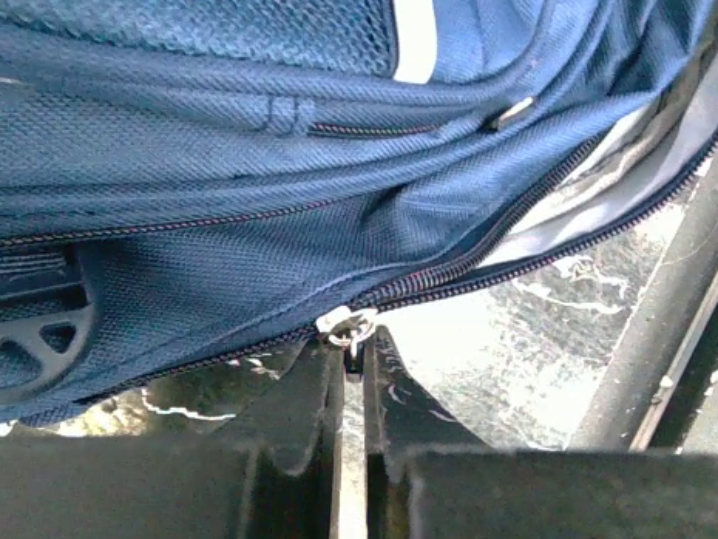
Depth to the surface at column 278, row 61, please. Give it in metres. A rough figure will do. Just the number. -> 0.09
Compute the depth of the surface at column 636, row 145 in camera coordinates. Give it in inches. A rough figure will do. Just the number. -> 7
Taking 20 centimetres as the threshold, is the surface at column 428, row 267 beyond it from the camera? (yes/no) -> no
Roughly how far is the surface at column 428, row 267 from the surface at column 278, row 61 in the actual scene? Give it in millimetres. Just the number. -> 72
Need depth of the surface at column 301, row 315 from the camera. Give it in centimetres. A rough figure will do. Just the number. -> 14
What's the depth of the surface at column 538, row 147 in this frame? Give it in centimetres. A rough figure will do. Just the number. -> 15
